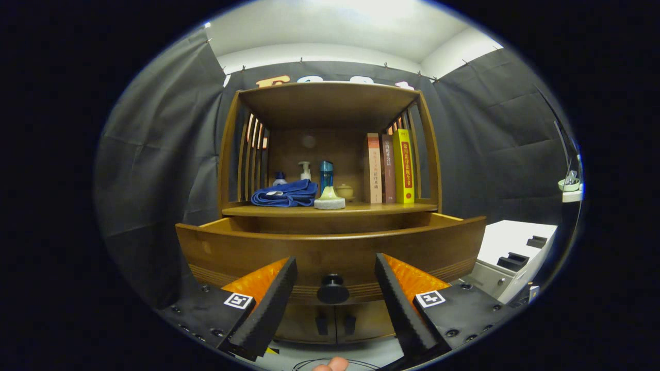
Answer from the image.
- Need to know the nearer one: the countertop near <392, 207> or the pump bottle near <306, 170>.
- the countertop
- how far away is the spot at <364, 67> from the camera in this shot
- 113.9cm
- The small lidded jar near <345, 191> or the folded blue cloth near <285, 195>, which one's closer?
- the folded blue cloth
